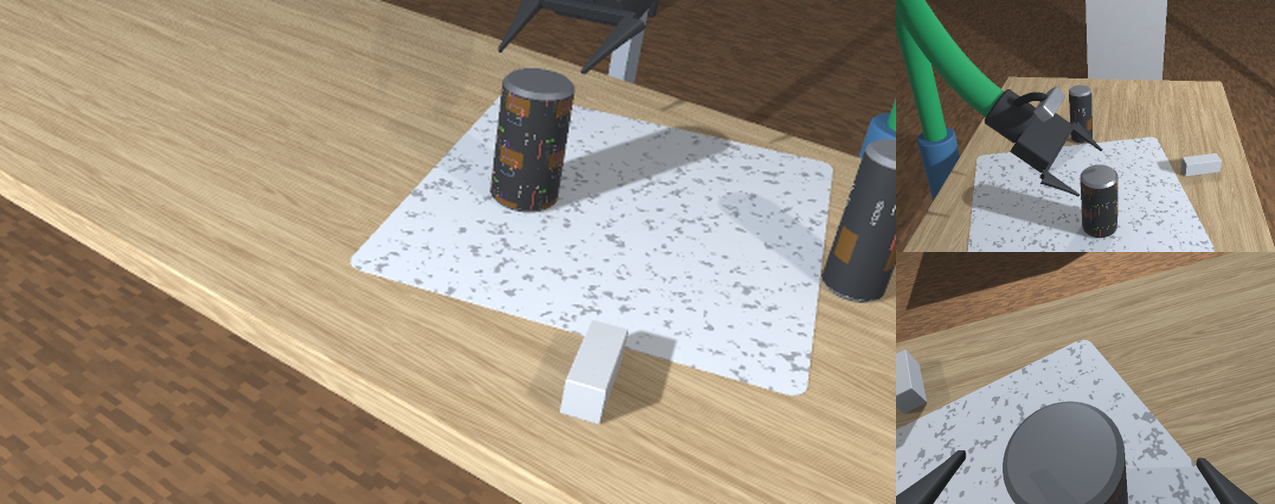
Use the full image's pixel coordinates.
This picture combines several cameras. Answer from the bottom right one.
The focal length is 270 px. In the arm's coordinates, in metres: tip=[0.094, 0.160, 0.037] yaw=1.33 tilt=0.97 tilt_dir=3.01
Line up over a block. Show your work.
Block: pixel (904, 381)
Going straight down, the gripper lands at: (1084, 467)
Error right in the image ≈ -0.232 m
Error up in the image ≈ 0.140 m
Image right, in the arm's axes = (cos(yaw), sin(yaw)) = (cos(1.33), sin(1.33)) = (0.238, 0.971)
Image up, in the arm's axes = (-sin(yaw), cos(yaw)) = (-0.971, 0.238)
Move = error right × image right + error up × image up = -0.232 × (0.238, 0.971) + 0.140 × (-0.971, 0.238) = (-0.191, -0.192) m
Goal = tip + move = (0.094, 0.160) + (-0.191, -0.192) = (-0.097, -0.032) m
Distance to move = √((-0.191)² + (-0.192)²) = 0.271 m
Lined up before moving (within 0.02 m)? 0.271 ≥ 0.02, so no
